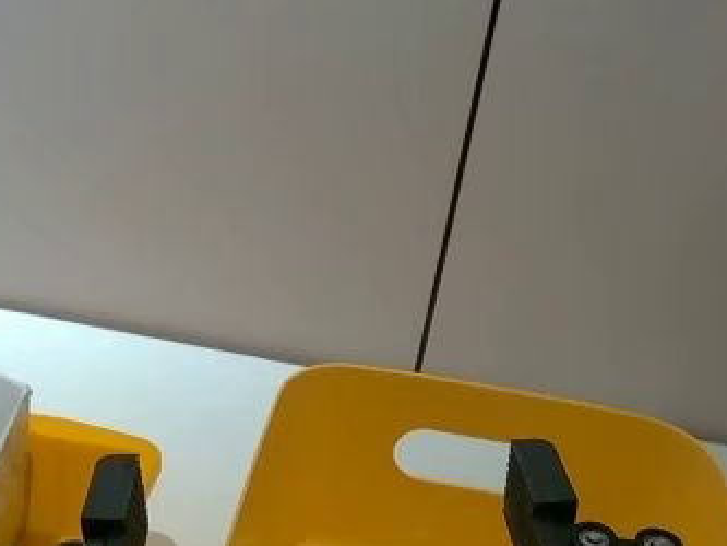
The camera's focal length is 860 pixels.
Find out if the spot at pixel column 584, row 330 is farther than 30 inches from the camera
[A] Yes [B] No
B
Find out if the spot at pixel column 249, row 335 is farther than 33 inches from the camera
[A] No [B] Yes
A
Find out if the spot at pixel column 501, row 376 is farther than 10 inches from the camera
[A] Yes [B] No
A
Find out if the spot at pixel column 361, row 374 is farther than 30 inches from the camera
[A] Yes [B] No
B
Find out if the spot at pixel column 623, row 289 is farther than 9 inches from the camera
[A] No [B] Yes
B
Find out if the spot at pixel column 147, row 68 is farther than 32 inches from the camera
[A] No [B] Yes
A
